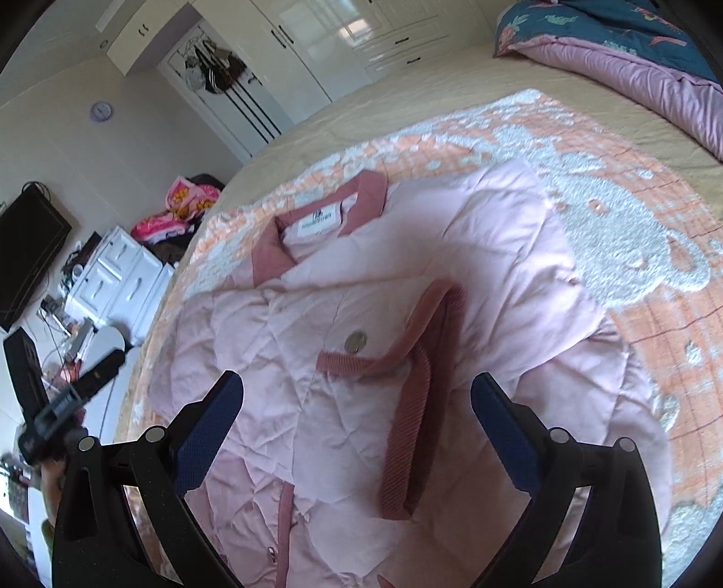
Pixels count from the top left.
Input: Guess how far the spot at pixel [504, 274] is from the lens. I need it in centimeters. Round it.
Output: 17 centimeters
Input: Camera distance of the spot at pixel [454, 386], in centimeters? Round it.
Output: 16 centimeters
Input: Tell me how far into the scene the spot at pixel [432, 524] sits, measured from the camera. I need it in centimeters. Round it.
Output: 12 centimeters
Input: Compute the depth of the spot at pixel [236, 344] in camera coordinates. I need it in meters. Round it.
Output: 0.25 meters
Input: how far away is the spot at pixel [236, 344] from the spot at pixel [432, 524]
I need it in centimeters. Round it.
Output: 22 centimeters
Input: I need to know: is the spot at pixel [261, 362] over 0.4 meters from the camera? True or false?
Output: false
